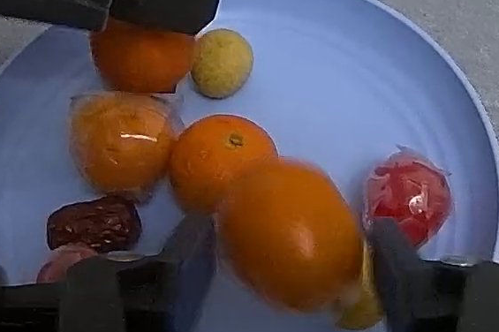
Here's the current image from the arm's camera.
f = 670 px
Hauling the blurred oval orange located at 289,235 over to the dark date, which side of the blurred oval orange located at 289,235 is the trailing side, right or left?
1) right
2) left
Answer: 1
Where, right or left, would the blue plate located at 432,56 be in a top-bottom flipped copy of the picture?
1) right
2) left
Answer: 1
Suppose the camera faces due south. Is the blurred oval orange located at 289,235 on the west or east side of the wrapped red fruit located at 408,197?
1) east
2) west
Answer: 1
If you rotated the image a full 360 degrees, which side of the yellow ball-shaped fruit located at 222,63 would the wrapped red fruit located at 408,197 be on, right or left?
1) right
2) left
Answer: 1
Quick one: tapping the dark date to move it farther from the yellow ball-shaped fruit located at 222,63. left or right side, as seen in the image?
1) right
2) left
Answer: 1
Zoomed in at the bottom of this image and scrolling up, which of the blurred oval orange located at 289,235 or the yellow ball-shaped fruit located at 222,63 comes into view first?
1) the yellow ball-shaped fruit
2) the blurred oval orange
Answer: 2
